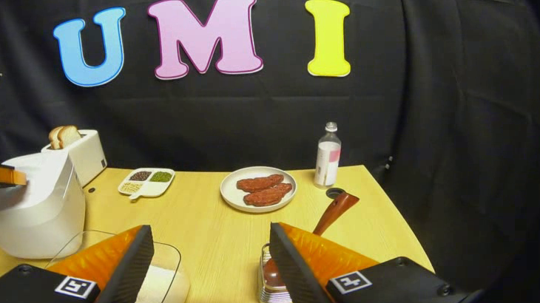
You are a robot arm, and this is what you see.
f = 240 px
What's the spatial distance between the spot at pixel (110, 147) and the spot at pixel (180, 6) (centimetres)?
Just about 63.7 cm.
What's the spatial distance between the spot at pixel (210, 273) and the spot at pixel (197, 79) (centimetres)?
Just about 62.9 cm.
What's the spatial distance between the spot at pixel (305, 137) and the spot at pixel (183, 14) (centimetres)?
Just about 63.2 cm.
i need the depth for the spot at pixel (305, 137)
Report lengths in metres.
It's about 0.839 m away.
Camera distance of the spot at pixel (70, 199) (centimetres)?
Roughly 35.9 cm from the viewpoint.
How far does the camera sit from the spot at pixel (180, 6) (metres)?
Maybe 0.580 m.
